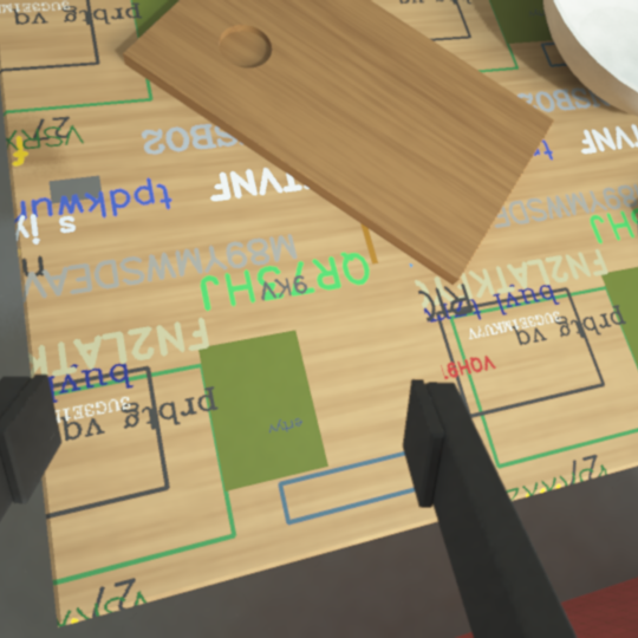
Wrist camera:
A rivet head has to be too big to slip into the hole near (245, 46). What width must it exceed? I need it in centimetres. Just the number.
2.9
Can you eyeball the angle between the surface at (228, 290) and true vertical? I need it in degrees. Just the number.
90
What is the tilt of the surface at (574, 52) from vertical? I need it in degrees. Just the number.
30
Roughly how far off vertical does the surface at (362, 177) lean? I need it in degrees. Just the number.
90
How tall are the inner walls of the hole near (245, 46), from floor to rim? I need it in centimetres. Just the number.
0.4
